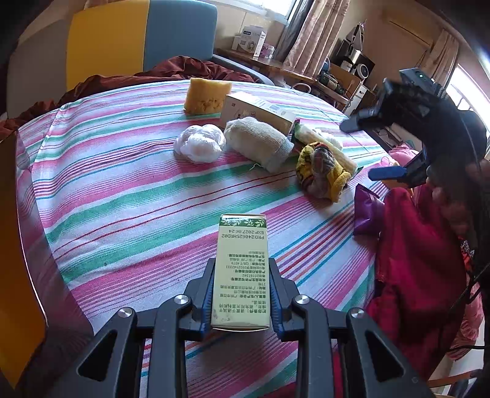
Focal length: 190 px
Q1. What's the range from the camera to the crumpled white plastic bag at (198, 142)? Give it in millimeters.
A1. ~163 millimeters

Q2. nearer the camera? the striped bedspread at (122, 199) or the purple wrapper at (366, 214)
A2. The striped bedspread

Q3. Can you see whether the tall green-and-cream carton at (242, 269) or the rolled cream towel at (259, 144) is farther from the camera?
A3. The rolled cream towel

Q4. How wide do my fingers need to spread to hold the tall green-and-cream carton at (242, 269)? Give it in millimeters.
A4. ~29 millimeters

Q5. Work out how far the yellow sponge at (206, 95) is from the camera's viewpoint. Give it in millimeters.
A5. ~240 millimeters

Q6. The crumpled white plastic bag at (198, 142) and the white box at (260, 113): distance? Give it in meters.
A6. ~0.108 meters

